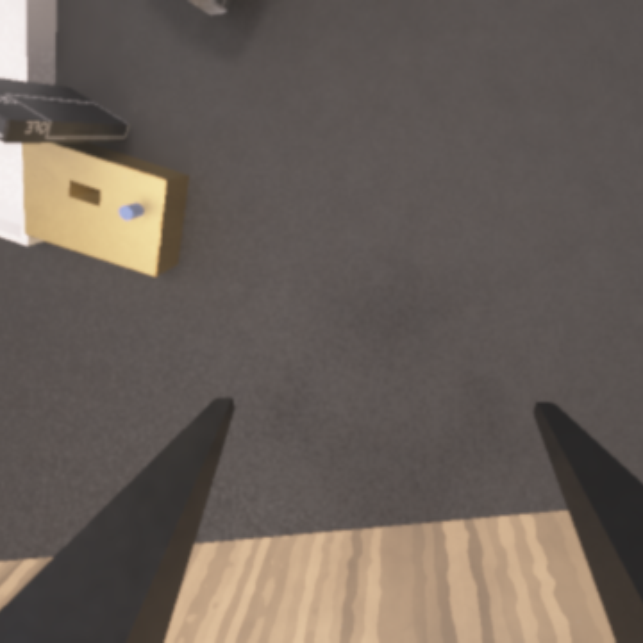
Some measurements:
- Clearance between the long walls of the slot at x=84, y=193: 0.8 cm
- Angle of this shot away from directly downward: 26°
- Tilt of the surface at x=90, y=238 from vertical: 90°
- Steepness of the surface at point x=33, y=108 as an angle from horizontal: 90°
